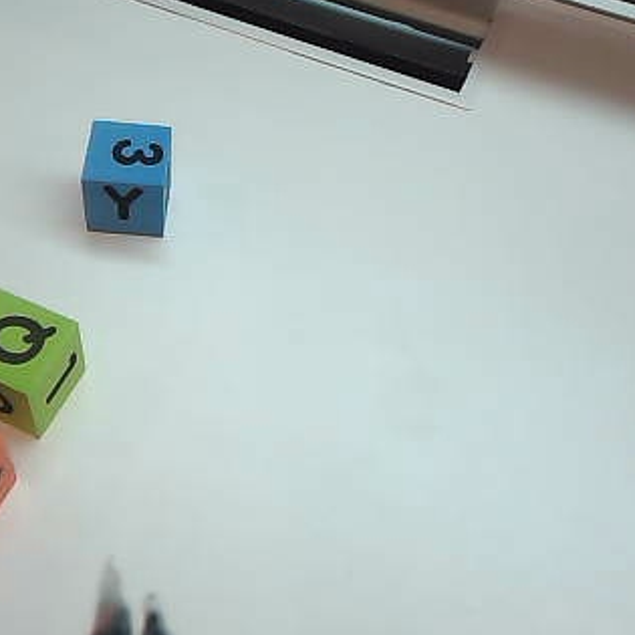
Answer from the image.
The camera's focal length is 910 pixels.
If this photo were mirrored horizontally, would the green block located at (17, 361) appear to the left or right of the blue block located at (130, 154)?
=> Right
If the green block located at (17, 361) and the blue block located at (130, 154) got mixed up and traded places, where would the blue block located at (130, 154) sit relative to the green block located at (17, 361) afterward, right or left?
=> Left
With y measured upward from the image's bottom edge, is the y of the green block located at (17, 361) less than the y of the blue block located at (130, 154)?
=> Yes
